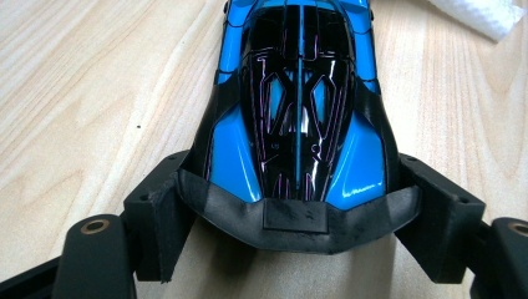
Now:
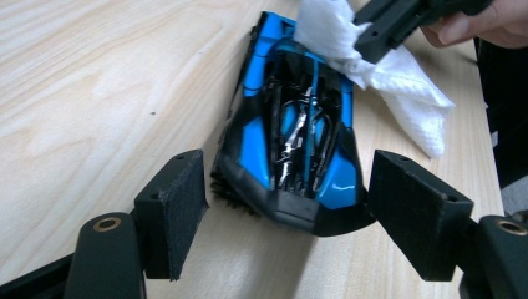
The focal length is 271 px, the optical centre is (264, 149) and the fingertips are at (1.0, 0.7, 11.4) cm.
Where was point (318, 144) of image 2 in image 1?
[321, 119]
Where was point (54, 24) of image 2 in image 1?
[35, 60]
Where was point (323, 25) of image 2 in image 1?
out of view
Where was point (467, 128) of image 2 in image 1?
out of view
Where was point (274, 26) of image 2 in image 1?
out of view
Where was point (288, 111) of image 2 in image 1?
[273, 87]
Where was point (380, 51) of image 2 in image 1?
out of view
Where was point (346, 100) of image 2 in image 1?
[363, 42]
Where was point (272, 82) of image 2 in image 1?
[246, 56]
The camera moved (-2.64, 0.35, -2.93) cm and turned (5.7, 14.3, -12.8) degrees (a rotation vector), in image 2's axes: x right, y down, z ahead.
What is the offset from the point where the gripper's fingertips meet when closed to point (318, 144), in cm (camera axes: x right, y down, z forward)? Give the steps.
In image 1: (321, 119)
Lens distortion: small
Without the rotation = (321, 119) rotated by (-5.7, -14.3, 12.8) degrees = (255, 152)
Disparity in x = 255 - 318 = -63 px
Pixels from centre = 255 - 264 = -9 px
Depth = (focal length * move right - pixels from centre * move ahead) / disparity = (271 * (-2.64) - (-9) * (-2.93)) / (-63) = (-715.44 - 26.37) / (-63) = -741.81 / (-63) = 11.8 cm
Right of the camera = (x - centre x) * depth / focal length = (318 - 264) * 11.8 / 271 = 2.4 cm
Down from the camera = (y - centre y) * depth / focal length = (144 - 149) * 11.8 / 271 = -0.2 cm
From the fingertips = (right, down, depth) - fingertips = (2.4, -0.2, 11.8) - (1.0, 0.7, 11.4) = (1.4, -0.9, 0.4) cm
Would the fingertips close on that exact spot? maybe
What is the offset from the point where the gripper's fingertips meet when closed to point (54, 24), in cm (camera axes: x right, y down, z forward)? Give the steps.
In image 1: (35, 60)
Lens distortion: small
Without the rotation = (35, 60) rotated by (-5.7, -14.3, 12.8) degrees = (-67, 0)
Disparity in x = -67 - 54 = -121 px
Pixels from centre = -67 - 264 = -331 px
Depth = (focal length * move right - pixels from centre * move ahead) / disparity = (271 * (-2.64) - (-331) * (-2.93)) / (-121) = (-715.44 - 969.83) / (-121) = -1685.27 / (-121) = 13.9 cm
Right of the camera ~ -10.9 cm
Down from the camera ~ -6.5 cm
From the fingertips = (right, down, depth) - fingertips = (-10.9, -6.5, 13.9) - (1.0, 0.7, 11.4) = (-11.9, -7.2, 2.5) cm
Would the fingertips close on that exact spot? no
